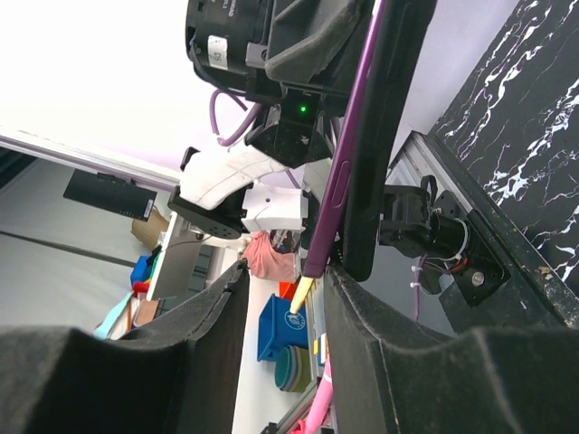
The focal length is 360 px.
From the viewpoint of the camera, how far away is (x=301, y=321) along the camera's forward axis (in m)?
2.42

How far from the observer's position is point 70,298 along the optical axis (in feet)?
8.75

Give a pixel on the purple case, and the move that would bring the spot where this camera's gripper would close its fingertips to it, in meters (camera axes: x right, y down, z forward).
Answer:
[336,185], offset (0.017, -0.031, -0.035)

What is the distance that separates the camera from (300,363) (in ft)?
7.16

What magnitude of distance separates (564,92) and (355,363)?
0.51 m

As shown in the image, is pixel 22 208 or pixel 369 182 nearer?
pixel 369 182

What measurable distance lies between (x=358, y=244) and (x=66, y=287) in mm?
3169

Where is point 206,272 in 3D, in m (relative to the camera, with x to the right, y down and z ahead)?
(-0.683, 0.426, 2.910)

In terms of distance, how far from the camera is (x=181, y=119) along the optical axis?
70.3 cm

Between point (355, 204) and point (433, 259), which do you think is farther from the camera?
point (433, 259)

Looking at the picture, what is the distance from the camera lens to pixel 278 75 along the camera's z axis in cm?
16.1

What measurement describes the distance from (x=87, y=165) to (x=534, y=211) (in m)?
0.80

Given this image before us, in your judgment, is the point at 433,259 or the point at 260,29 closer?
the point at 260,29

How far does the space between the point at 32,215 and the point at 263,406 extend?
248.4cm

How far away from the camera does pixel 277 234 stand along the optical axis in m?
1.45

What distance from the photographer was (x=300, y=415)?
0.86m

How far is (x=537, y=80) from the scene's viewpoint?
47.5 centimetres

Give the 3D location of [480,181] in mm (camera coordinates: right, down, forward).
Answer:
(283, -59, 523)
